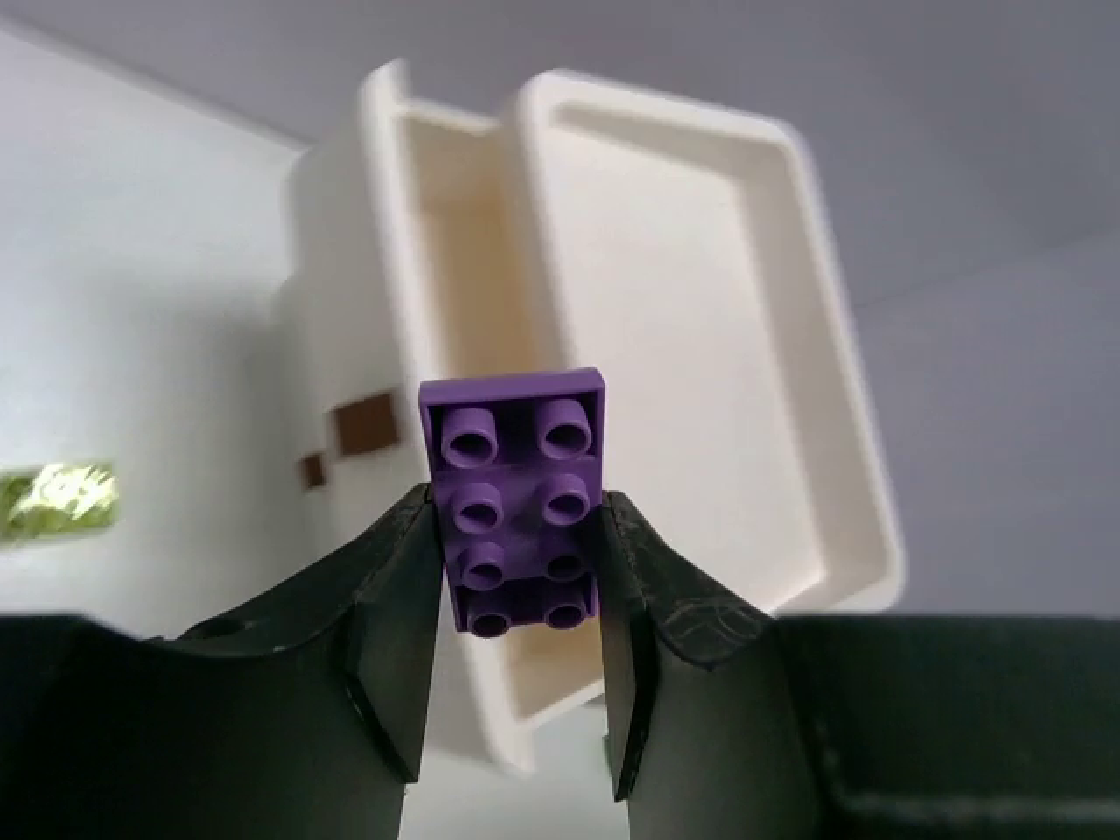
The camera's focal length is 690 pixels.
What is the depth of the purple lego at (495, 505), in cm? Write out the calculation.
Real span: about 3.1 cm
Endpoints: (439, 510), (601, 498)
Apparent span = sqrt((601 - 439)^2 + (510 - 498)^2) = 162 px
Distance = focal length * real span / apparent span = 690 * 3.1 / 162 = 13.2 cm
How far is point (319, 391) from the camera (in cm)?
31.6
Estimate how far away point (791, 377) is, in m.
0.40
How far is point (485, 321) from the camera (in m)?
0.32
